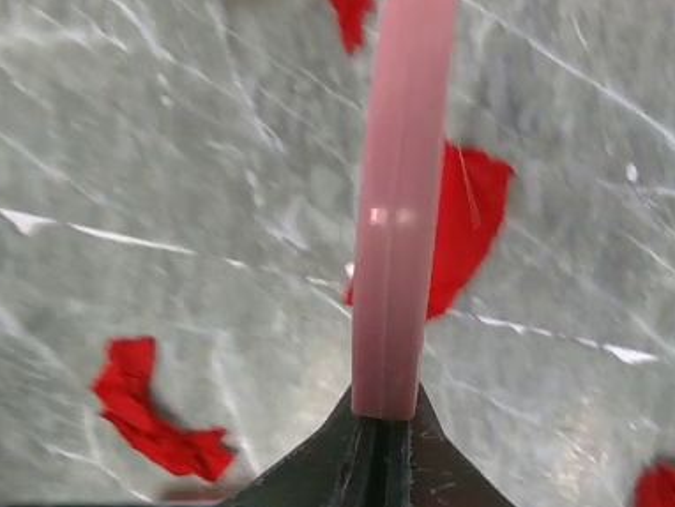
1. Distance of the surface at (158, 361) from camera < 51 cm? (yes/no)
yes
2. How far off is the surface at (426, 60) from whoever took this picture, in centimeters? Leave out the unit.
10.3
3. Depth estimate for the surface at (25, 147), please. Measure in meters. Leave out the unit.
0.360
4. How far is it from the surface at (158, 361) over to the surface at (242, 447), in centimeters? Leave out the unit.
5.9
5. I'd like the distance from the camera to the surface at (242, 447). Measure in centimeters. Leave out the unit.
33.7
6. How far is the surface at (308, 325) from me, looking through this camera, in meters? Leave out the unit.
0.337
